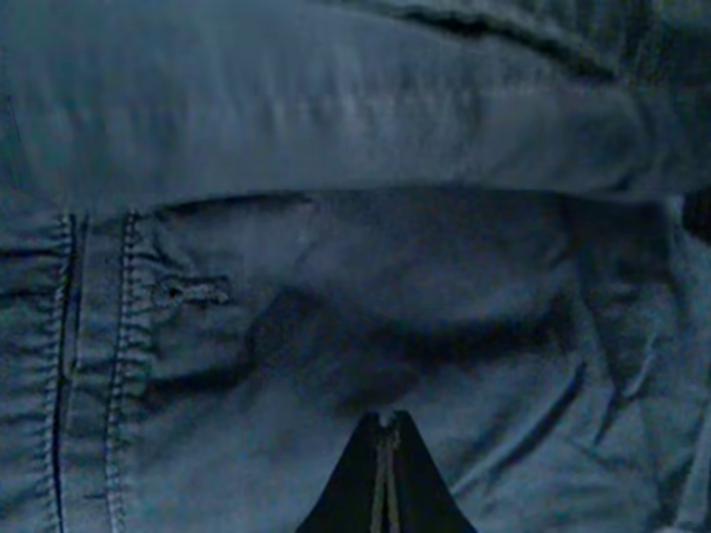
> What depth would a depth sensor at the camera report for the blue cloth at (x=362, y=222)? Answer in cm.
Roughly 18 cm from the viewpoint.
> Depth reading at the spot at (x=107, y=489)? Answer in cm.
That's 15 cm.
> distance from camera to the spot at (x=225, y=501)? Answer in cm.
It's 15 cm away.
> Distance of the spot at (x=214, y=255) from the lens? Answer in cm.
Roughly 17 cm.
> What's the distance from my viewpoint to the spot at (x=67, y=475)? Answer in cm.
Approximately 15 cm.
